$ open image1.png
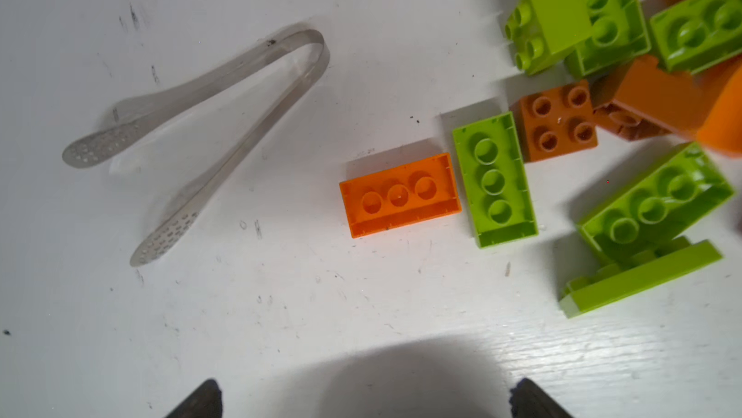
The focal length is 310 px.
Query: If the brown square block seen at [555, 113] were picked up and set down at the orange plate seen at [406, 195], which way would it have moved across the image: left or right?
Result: left
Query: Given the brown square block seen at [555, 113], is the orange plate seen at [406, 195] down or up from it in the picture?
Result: down
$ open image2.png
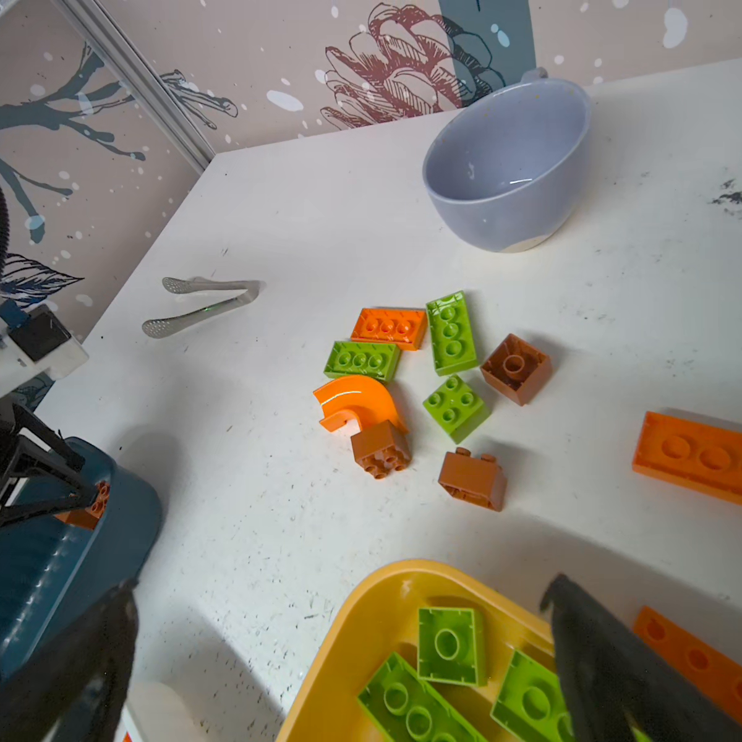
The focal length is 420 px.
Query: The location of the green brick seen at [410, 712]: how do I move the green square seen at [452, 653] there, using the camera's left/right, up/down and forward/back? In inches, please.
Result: left: 1, down: 1 and back: 0
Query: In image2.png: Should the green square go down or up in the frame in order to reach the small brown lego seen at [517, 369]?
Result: up
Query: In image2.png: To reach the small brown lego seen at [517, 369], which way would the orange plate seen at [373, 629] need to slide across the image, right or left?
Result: right
